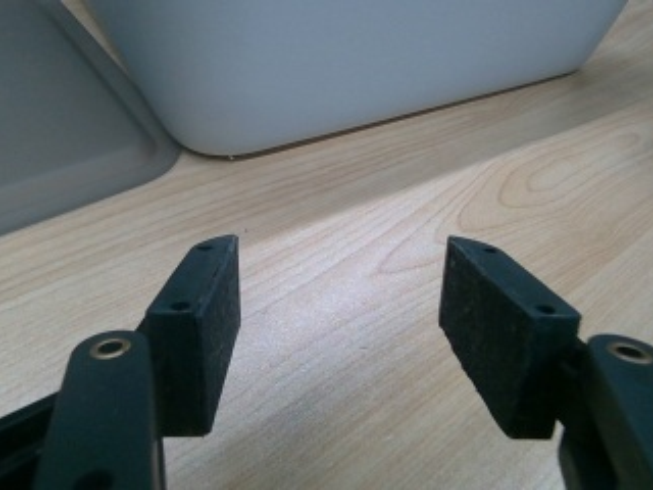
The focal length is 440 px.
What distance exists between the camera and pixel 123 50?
0.647ft

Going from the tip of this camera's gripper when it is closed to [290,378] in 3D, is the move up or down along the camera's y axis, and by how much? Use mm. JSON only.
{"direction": "down", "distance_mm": 33}

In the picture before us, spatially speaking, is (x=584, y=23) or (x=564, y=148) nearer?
(x=564, y=148)

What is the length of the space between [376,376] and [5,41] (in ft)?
0.838

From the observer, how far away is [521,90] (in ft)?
0.931

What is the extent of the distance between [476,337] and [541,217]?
0.136m

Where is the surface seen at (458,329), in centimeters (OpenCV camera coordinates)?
(2.8, 1.8, 9.6)

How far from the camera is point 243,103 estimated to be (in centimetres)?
17.3

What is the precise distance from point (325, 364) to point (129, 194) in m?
0.102

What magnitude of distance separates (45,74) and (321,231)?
0.535ft

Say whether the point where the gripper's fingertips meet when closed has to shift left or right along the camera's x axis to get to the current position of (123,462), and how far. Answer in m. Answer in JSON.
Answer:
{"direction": "left", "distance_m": 0.024}

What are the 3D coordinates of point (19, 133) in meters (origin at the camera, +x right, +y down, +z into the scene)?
(-0.132, -0.048, 0.181)

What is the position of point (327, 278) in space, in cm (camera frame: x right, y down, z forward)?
(0.0, 1.2, 16.0)

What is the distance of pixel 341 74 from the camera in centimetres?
19.0

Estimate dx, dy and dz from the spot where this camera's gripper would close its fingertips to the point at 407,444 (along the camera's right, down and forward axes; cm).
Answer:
(2.0, 4.8, 1.2)

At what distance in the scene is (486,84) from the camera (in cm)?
25.7

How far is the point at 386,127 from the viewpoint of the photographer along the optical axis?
0.232 metres

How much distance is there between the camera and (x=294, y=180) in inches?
7.61

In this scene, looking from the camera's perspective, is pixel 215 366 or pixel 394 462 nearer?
pixel 215 366

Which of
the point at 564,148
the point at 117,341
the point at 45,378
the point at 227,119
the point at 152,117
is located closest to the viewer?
the point at 117,341

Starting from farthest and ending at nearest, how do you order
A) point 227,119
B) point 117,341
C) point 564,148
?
point 564,148
point 227,119
point 117,341

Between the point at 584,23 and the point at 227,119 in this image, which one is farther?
the point at 584,23

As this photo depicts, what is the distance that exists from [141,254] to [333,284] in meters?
0.069

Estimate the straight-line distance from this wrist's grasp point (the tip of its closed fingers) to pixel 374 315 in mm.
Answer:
44

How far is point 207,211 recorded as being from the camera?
173mm

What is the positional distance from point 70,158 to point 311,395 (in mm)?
138

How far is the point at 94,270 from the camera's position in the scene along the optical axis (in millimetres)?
146
